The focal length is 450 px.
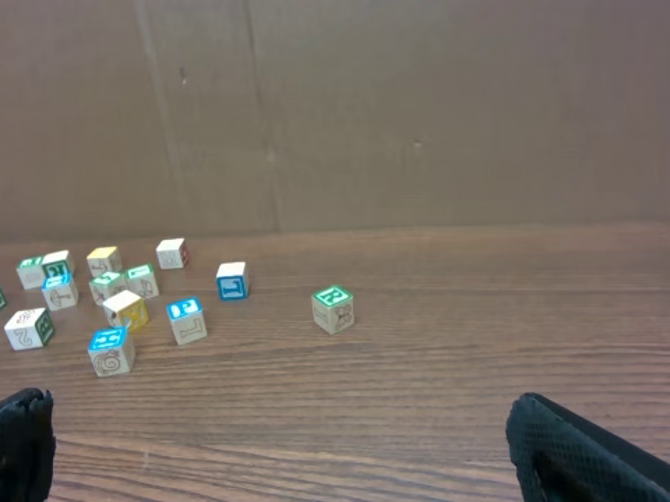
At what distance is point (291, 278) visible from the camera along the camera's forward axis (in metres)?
0.529

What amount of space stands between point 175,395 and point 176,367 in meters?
0.036

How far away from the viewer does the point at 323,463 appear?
0.298 metres

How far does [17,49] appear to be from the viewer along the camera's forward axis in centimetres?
57.9

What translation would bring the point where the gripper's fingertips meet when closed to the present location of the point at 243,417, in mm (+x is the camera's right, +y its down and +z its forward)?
(-61, 92, 243)

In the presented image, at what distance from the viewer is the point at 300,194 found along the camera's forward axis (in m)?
0.624

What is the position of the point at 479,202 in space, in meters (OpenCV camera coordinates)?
(0.185, -0.062, 0.605)

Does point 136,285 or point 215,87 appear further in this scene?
point 215,87

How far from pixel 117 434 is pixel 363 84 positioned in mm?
453

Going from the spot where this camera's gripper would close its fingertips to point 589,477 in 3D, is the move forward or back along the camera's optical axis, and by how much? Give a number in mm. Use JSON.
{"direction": "back", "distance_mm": 19}

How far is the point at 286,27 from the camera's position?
53.1 centimetres

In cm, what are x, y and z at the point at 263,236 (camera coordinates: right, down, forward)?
(-10.4, -2.1, 64.3)

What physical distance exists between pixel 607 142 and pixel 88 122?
674 millimetres

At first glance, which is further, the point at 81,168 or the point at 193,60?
the point at 81,168

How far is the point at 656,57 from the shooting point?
0.513m

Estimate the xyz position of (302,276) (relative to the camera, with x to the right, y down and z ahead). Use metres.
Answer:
(-0.039, 0.030, 0.527)

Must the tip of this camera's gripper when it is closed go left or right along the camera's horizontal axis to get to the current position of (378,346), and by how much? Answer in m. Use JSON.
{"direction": "right", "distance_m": 0.047}

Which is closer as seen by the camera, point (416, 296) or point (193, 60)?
point (416, 296)

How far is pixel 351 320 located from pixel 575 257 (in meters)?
0.269

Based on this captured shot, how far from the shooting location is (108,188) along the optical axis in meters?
0.659

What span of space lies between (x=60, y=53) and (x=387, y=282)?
1.726 feet

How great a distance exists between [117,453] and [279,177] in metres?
0.399

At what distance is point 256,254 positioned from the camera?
59.1 centimetres

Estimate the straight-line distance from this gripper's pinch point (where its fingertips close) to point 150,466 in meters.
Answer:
0.265

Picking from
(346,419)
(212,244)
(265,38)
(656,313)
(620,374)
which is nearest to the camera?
(346,419)

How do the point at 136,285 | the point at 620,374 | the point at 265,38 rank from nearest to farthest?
the point at 620,374, the point at 136,285, the point at 265,38

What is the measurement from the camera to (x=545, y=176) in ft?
1.906
